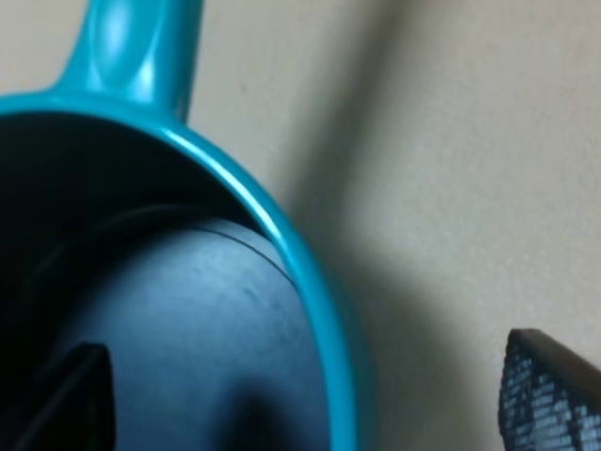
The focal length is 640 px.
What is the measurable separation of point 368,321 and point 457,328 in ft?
0.064

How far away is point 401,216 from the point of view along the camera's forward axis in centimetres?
15.0

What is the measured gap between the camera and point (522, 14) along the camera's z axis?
0.152 metres

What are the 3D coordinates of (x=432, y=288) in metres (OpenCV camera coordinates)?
(0.030, 0.014, 0.146)

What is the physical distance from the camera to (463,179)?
5.81 inches

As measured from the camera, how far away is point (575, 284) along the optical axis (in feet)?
0.469

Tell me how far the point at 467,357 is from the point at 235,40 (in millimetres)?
99

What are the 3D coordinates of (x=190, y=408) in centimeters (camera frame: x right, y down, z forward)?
(-2.6, 4.3, 15.4)

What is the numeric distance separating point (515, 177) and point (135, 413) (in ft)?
0.344

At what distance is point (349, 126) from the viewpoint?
159 mm

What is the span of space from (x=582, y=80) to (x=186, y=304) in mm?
105

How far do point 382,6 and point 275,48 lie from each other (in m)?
0.029

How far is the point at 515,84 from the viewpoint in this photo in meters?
0.149

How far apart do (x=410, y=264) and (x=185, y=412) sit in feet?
0.209

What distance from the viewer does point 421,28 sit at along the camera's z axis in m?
0.158

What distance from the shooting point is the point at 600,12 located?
0.490 feet

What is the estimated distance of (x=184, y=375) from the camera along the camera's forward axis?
15.6cm

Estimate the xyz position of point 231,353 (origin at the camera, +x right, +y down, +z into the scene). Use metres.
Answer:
(-0.017, 0.030, 0.154)
